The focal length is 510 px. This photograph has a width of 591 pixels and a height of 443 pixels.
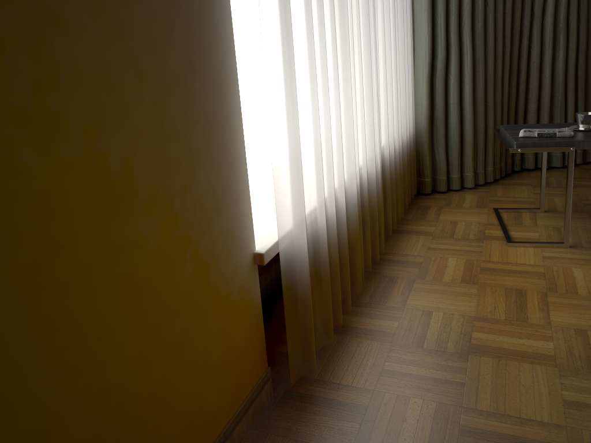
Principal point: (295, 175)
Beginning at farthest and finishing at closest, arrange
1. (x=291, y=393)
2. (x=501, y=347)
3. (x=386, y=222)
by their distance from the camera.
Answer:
(x=386, y=222) > (x=501, y=347) > (x=291, y=393)

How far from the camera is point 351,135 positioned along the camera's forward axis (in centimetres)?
192

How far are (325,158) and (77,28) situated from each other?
100 cm

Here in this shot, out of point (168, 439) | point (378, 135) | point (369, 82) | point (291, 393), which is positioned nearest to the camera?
point (168, 439)

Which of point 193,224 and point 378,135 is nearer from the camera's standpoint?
point 193,224

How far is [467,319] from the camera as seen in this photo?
6.22 feet

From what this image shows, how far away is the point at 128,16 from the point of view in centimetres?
95

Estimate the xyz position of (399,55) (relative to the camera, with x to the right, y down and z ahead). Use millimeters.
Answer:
(554, -642, 2726)

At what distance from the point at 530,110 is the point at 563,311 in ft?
7.10

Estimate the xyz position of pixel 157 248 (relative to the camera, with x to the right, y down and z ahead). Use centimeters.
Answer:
(-28, 15, 104)

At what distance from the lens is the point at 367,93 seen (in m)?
2.18

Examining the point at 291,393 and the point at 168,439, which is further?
the point at 291,393

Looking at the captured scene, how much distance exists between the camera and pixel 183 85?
111 cm

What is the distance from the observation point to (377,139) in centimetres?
232

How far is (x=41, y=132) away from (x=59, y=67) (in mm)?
109

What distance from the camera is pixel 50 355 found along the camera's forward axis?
2.63 ft

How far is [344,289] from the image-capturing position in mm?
1917

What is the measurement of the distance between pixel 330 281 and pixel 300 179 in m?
0.52

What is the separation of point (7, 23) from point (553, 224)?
2.75m

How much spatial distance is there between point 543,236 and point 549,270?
16.3 inches

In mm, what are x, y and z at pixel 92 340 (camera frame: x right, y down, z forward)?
(-351, 285, 883)

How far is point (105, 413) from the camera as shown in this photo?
915 millimetres

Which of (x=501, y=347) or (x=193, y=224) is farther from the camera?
(x=501, y=347)
